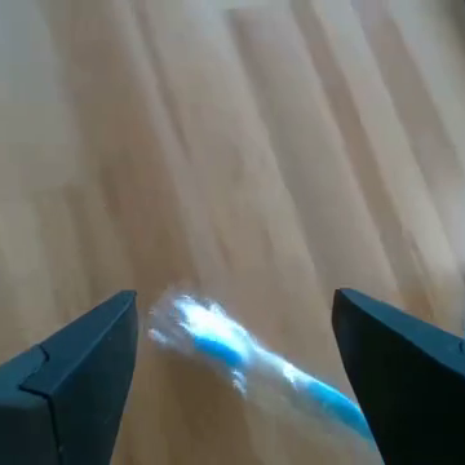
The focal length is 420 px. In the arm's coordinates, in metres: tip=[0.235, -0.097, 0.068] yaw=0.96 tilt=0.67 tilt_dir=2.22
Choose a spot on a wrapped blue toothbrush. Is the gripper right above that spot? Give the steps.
Wrapped blue toothbrush: at (226, 348)
Going straight down, the gripper lands at: (185, 321)
Error right in the image ≈ 0.018 m
Error up in the image ≈ -0.012 m
Image right, in the arm's axes = (cos(yaw), sin(yaw)) = (cos(0.96), sin(0.96)) = (0.574, 0.819)
Image up, in the arm's axes = (-sin(yaw), cos(yaw)) = (-0.819, 0.574)
Move = error right * image right + error up * image up = 0.018 * (0.574, 0.819) + (-0.012) * (-0.819, 0.574) = (0.020, 0.008) m
Goal = tip + move = (0.235, -0.097) + (0.020, 0.008) = (0.255, -0.089) m
Length of the move = sqrt(0.020^2 + 0.008^2) = 0.022 m
Lined up (within 0.02 m)? 0.022 >= 0.02, so no
